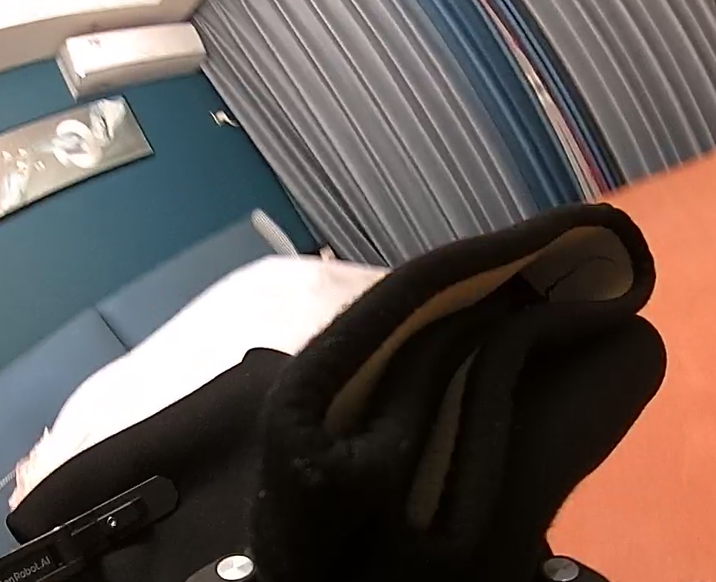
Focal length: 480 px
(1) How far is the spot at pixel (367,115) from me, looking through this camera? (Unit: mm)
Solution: 2234 millimetres
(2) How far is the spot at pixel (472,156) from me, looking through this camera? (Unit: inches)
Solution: 81.8 inches
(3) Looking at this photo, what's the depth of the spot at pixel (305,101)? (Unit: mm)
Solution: 2351 millimetres
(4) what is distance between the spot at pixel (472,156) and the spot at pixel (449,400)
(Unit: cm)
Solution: 215.8 centimetres
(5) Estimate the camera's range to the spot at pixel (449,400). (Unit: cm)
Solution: 7.9 centimetres
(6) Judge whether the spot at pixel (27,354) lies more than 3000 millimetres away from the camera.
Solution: No
